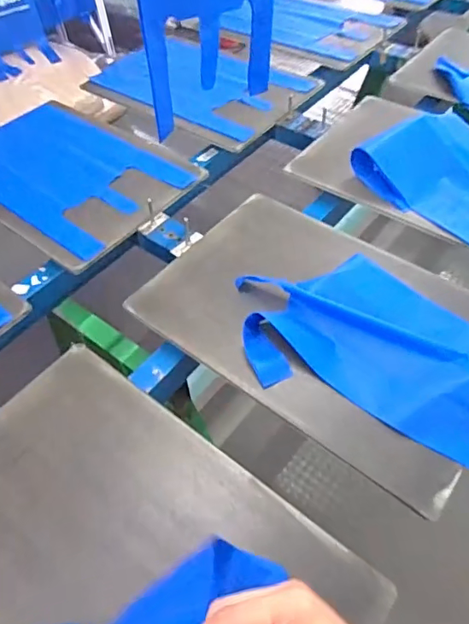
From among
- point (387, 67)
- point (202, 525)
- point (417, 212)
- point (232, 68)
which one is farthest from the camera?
point (387, 67)

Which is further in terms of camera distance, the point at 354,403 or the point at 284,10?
the point at 284,10

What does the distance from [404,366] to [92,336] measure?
2.052 feet

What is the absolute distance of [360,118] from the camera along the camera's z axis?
1.248 metres

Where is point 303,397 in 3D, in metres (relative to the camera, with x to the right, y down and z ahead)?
(0.107, 0.133, 0.773)

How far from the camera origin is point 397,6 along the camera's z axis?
1836 mm

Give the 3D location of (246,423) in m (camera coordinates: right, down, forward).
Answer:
(0.035, 0.352, 1.556)

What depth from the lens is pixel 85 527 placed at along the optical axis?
0.654m

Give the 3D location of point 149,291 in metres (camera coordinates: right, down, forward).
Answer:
(-0.165, -0.040, 0.941)

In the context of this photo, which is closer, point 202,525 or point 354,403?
point 202,525

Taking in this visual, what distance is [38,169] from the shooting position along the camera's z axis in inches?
46.64

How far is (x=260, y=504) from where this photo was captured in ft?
2.198

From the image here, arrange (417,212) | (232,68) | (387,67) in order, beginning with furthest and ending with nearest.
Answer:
(387,67) > (232,68) > (417,212)

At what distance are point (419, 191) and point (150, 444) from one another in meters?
0.753

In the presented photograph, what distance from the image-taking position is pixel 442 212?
40.06 inches

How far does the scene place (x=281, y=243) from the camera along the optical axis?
1043mm

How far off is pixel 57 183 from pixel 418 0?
5.085ft

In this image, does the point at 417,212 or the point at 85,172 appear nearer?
the point at 417,212

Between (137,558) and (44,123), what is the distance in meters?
1.177

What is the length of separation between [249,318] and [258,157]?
5.170 ft

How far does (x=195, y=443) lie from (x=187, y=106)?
100.0 cm

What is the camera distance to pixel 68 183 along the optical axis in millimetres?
1142

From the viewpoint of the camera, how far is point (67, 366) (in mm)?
811
